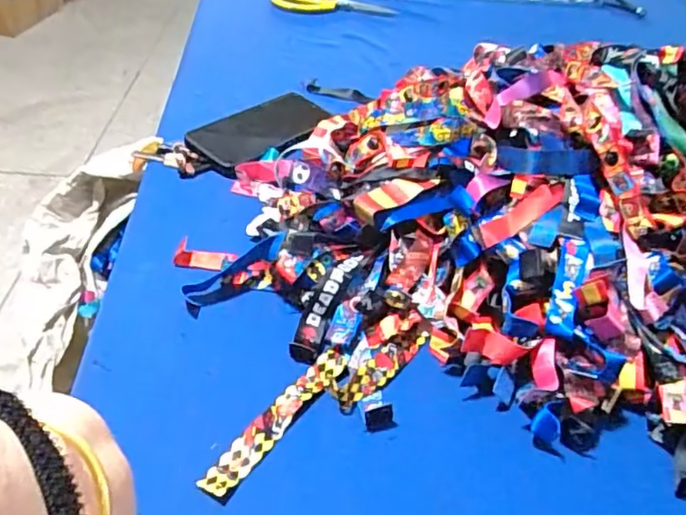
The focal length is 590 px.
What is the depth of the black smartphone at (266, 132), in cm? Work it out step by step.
Edges: (199, 156), (321, 108)
True size across the line of sight ≈ 14.3 cm
Size in pixels = sqrt((321 - 199)^2 + (156 - 108)^2) = 131 px
Depth = focal length * true size / size in pixels = 590 * 14.3 / 131 = 64.4 cm
